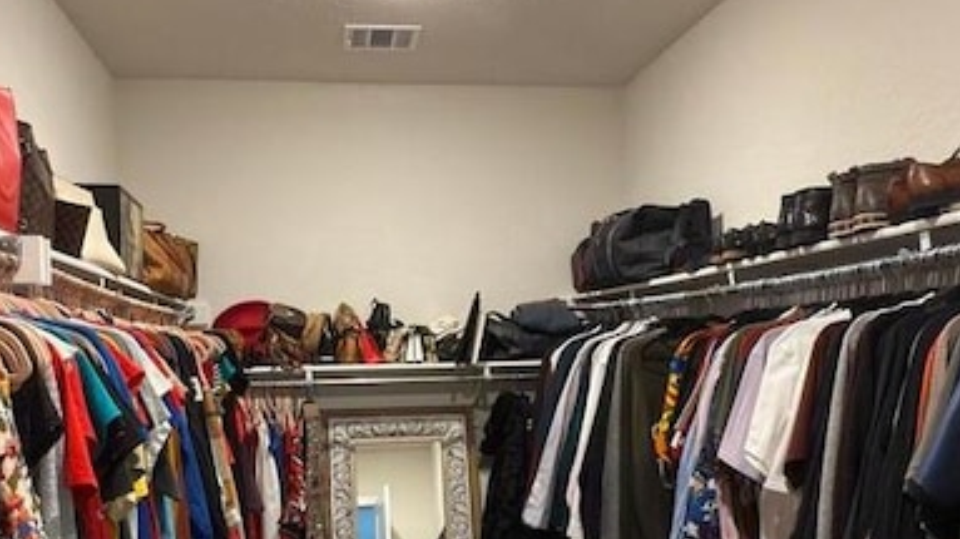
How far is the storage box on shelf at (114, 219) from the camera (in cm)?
271.7
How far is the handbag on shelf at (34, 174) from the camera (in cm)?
188.5
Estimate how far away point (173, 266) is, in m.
3.03
